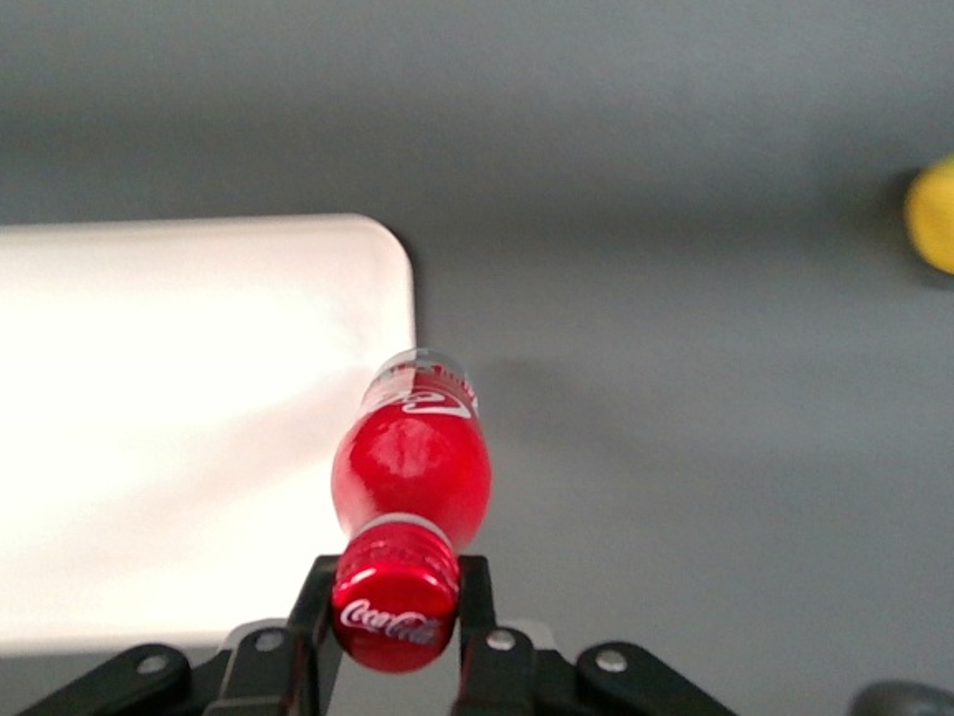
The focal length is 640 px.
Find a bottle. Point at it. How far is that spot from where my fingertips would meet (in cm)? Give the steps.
Where the fingertips would meet: at (392, 592), depth ≈ 15.5 cm
Bottle: at (412, 463), depth ≈ 16.9 cm
Ahead = object depth - fingertip depth = 16.9 - 15.5 = 1.4 cm
Right of the fingertips ≈ 0.4 cm
Down from the fingertips ≈ -2.9 cm
Straight-line distance = √(ahead² + right² + down²) = √(1.4² + 0.4² + (-2.9)²) = 3.2 cm
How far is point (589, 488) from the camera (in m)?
0.401
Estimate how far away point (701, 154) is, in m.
0.384
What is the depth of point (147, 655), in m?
0.109
